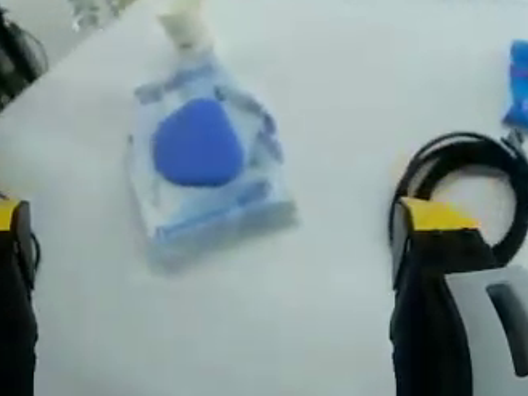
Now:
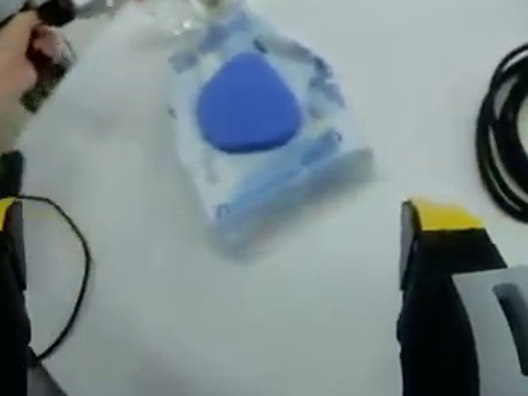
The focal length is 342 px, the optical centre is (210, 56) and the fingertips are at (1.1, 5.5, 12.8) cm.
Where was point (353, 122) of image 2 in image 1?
[284, 177]
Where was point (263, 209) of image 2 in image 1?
[196, 238]
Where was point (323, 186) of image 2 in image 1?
[249, 228]
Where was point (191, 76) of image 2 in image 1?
[154, 109]
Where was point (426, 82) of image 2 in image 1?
[356, 152]
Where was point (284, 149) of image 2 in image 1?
[222, 190]
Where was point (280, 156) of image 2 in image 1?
[217, 194]
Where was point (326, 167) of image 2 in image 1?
[255, 211]
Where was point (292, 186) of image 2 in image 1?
[224, 223]
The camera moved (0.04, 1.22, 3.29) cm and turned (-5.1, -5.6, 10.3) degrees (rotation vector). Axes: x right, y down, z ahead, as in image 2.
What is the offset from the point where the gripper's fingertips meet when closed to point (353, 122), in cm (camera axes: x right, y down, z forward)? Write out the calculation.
Match in image 1: (284, 177)
Lens distortion: too large to triangulate
Estimated depth ~ 19.5 cm
Right of the camera ~ 8.9 cm
Down from the camera ~ 4.1 cm
From the fingertips = (right, down, depth) - fingertips = (8.9, 4.1, 19.5) - (1.1, 5.5, 12.8) = (7.8, -1.4, 6.7) cm
Between the fingers? no
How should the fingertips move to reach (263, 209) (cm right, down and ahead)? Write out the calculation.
Match in image 1: (196, 238)
Lens distortion: too large to triangulate
Estimated depth ~ 17.9 cm
Right of the camera ~ 3.1 cm
Down from the camera ~ 8.7 cm
From the fingertips = (right, down, depth) - fingertips = (3.1, 8.7, 17.9) - (1.1, 5.5, 12.8) = (2.0, 3.2, 5.1) cm
Between the fingers? no
